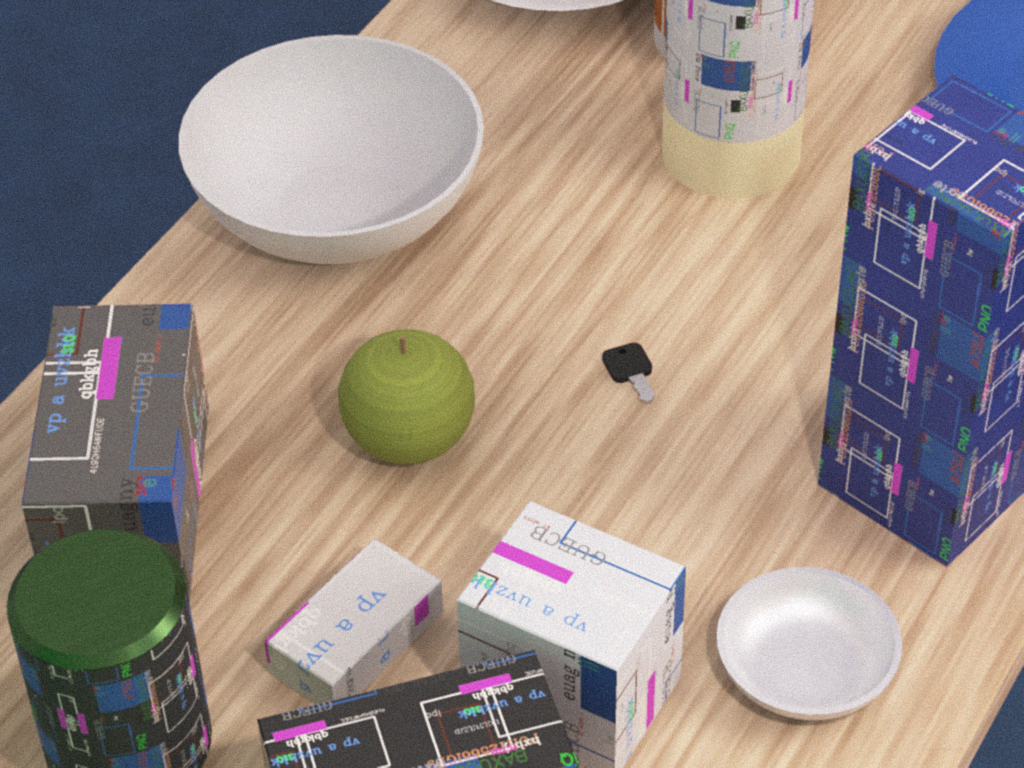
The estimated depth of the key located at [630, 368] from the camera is 126 cm.
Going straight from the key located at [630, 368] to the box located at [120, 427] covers 27 cm.
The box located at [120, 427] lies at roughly 114 cm from the camera.
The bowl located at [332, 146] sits 138 cm from the camera.
